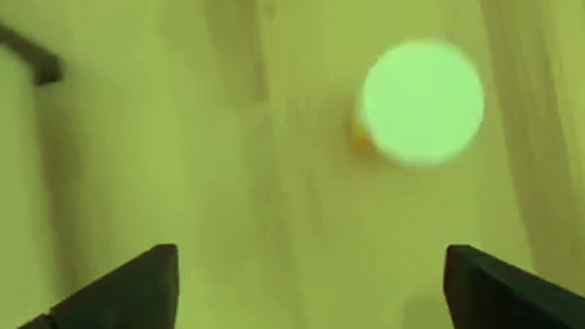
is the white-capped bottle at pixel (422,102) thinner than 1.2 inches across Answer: no
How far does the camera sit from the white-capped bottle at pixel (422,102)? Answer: 7.6 inches
